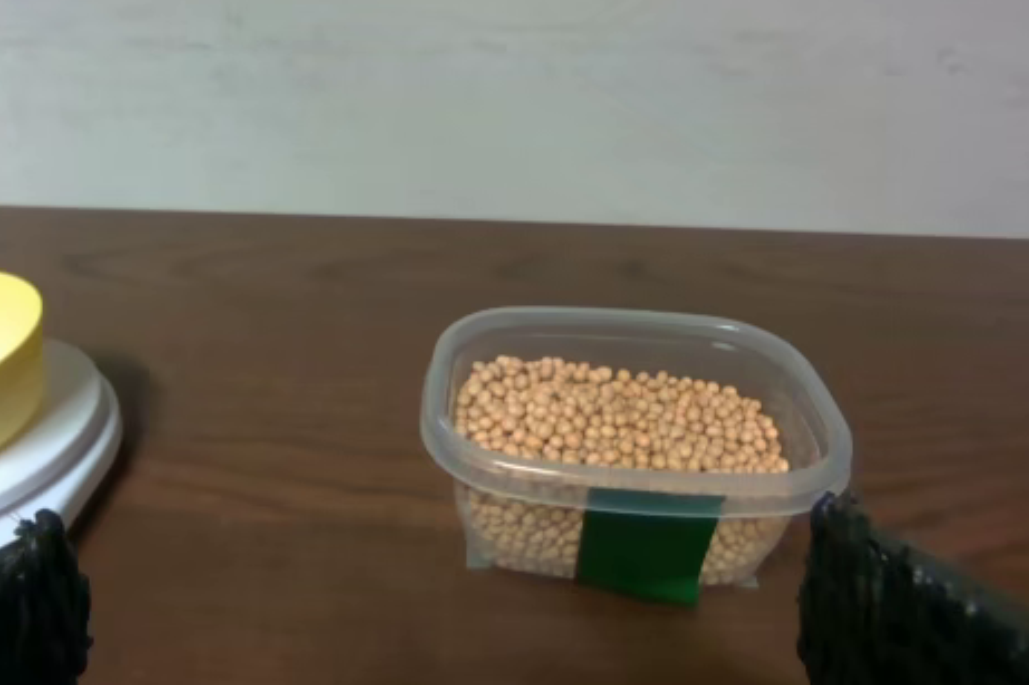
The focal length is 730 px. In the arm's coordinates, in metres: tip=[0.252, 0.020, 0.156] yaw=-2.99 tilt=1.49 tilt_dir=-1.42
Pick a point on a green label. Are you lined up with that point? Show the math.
Green label: pixel (641, 547)
Spot straight below the gripper: below the image
Gap right in the image ≈ 0.076 m
Gap up in the image ≈ 0.131 m
Image right, in the arm's axes = (cos(yaw), sin(yaw)) = (cos(-2.99), sin(-2.99)) = (-0.989, -0.151)
Image up, in the arm's axes = (-sin(yaw), cos(yaw)) = (0.151, -0.989)
Move = gap right × image right + gap up × image up = 0.076 × (-0.989, -0.151) + 0.131 × (0.151, -0.989) = (-0.055, -0.141) m
Target = tip + move = (0.252, 0.020) + (-0.055, -0.141) = (0.197, -0.121) m
Length of the move = √((-0.055)² + (-0.141)²) = 0.151 m
Lined up (within 0.02 m)? 0.151 ≥ 0.02, so no
